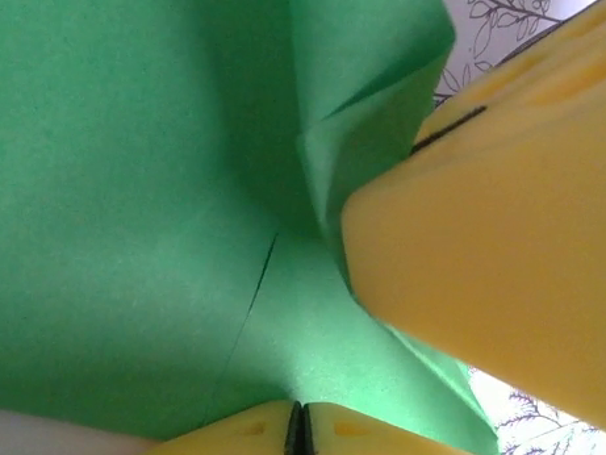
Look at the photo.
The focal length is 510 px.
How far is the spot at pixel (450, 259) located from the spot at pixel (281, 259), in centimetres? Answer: Roughly 3.8 centimetres in a straight line.
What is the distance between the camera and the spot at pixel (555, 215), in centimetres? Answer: Roughly 4.4 centimetres.
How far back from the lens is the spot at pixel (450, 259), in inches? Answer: Approximately 2.1 inches.
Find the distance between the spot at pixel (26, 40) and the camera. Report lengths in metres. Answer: About 0.060 metres.
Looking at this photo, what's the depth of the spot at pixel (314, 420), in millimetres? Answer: About 80 millimetres.
